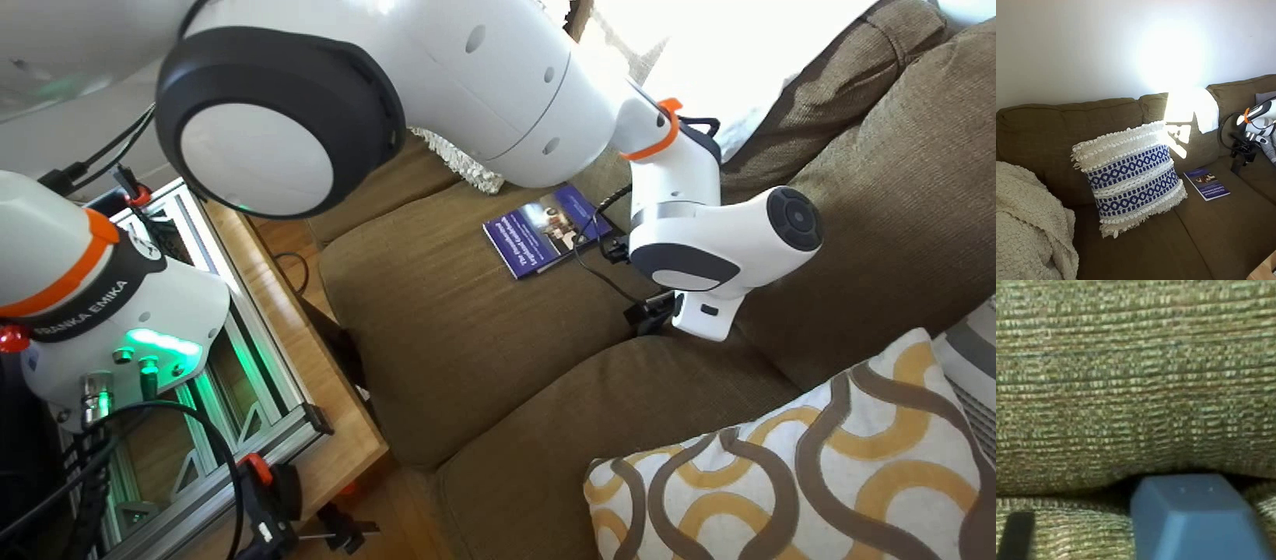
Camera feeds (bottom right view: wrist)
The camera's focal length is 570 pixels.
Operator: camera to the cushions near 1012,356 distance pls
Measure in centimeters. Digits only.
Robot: 21.3
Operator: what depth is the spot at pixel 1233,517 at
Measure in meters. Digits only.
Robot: 0.171
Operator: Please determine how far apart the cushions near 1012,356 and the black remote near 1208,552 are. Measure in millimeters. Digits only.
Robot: 103
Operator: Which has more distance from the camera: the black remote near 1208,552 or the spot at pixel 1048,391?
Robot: spot at pixel 1048,391
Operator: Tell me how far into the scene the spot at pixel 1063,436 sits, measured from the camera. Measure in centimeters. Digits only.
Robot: 22.7
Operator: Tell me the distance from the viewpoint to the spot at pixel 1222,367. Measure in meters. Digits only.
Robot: 0.219
